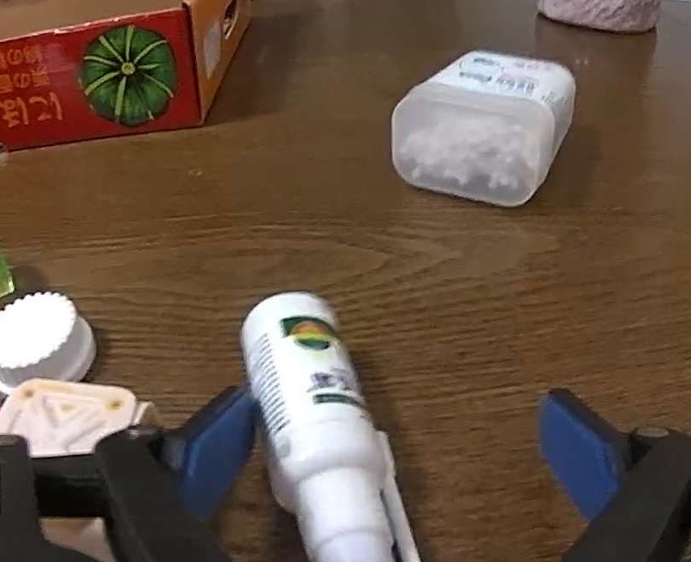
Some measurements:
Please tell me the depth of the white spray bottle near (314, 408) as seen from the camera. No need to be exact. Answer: It's 15 centimeters away.
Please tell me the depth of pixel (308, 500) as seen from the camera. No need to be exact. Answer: It's 14 centimeters away.
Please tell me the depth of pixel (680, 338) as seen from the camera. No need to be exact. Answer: It's 20 centimeters away.
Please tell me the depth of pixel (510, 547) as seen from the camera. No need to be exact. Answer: It's 15 centimeters away.
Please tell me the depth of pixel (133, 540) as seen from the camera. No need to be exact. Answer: It's 7 centimeters away.
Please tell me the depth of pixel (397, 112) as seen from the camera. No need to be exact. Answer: It's 27 centimeters away.
